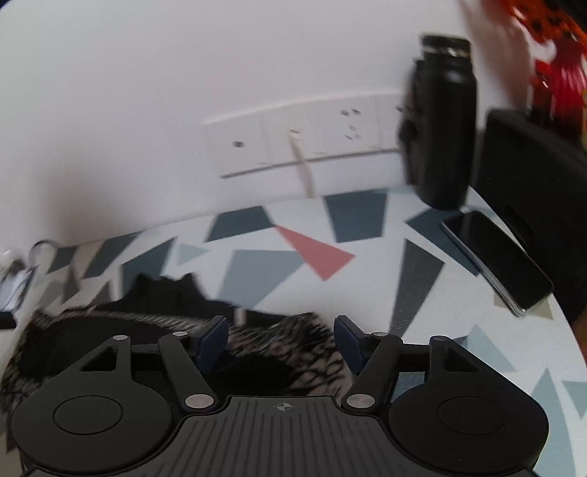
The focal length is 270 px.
The picture puts pixel (275, 80) at a depth of 0.317 m.
The picture puts pixel (360, 211) at a depth of 0.382 m.
Pixel (360, 211) and pixel (479, 218) sit about 0.177 m from each other.
Pixel (97, 181) appears at a camera distance of 0.388 m.
The vector from pixel (97, 181) to pixel (212, 144) has a length of 0.229 m.
distance from pixel (275, 80) to pixel (313, 154) is roughly 0.125 m
